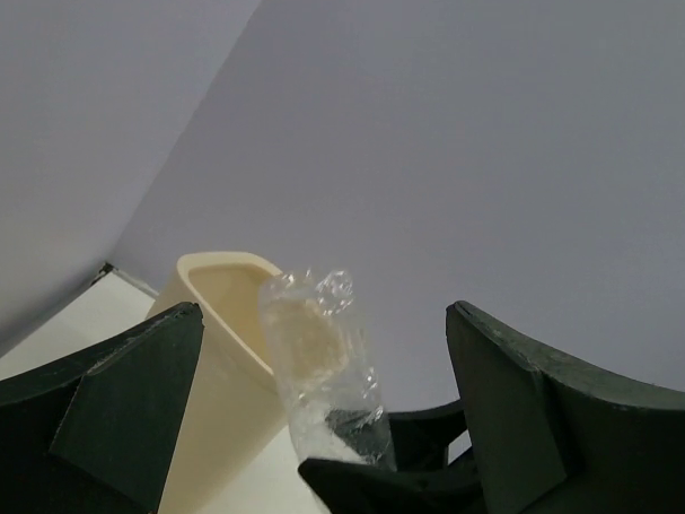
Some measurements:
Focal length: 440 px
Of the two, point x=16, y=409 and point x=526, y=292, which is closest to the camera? point x=16, y=409
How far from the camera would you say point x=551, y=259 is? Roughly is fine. 840 millimetres
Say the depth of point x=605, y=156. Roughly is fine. 760 millimetres
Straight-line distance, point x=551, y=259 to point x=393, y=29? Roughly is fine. 503 millimetres
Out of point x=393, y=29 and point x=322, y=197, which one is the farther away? point x=322, y=197
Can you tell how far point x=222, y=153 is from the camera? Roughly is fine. 779 millimetres
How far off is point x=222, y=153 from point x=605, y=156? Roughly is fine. 666 millimetres
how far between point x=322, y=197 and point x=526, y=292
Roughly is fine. 441 millimetres
